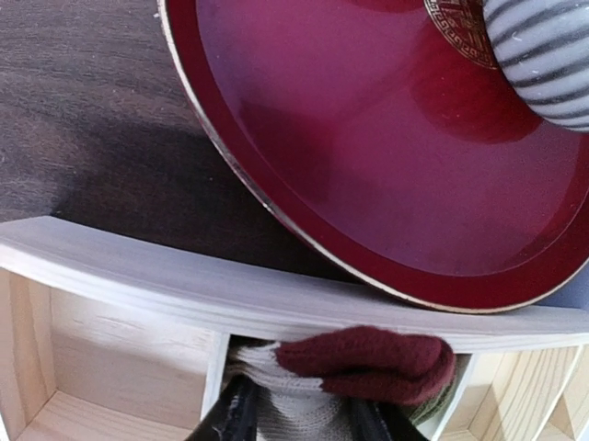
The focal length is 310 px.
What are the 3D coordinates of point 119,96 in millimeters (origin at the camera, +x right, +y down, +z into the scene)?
(-72, -49, 105)

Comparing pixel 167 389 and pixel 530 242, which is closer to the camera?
pixel 167 389

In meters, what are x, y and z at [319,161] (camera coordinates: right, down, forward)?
(0.008, -0.022, 0.117)

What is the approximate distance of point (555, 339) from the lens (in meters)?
0.10

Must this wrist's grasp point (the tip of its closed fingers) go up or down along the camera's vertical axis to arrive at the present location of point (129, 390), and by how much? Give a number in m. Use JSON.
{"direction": "down", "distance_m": 0.026}

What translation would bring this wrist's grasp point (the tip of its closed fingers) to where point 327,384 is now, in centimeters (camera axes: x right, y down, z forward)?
(0.5, -1.4, -2.3)

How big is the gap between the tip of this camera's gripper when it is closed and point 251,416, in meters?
0.03

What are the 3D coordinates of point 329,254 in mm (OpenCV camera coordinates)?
(9, 11, 96)

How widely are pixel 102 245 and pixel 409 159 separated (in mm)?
123

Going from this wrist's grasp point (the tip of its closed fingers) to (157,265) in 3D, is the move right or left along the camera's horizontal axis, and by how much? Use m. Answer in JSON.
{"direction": "left", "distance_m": 0.045}

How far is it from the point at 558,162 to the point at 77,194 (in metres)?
0.25

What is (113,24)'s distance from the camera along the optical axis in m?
0.10

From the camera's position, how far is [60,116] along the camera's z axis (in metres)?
0.10

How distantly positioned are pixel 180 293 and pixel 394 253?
3.44 inches

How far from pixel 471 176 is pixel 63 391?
0.23 metres

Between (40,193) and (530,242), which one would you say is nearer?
(40,193)

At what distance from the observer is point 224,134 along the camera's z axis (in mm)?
92

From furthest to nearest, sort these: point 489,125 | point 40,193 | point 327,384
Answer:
point 489,125, point 40,193, point 327,384

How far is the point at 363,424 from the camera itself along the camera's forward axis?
0.228 feet

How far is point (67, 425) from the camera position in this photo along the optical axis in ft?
0.30

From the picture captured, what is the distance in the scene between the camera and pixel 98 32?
9.9 cm

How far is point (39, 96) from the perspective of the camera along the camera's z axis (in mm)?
98

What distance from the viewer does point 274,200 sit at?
0.306 feet

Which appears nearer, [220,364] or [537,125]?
[220,364]

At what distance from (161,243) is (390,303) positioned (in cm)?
8.9

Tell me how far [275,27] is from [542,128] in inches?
6.03

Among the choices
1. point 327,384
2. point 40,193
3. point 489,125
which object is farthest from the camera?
point 489,125
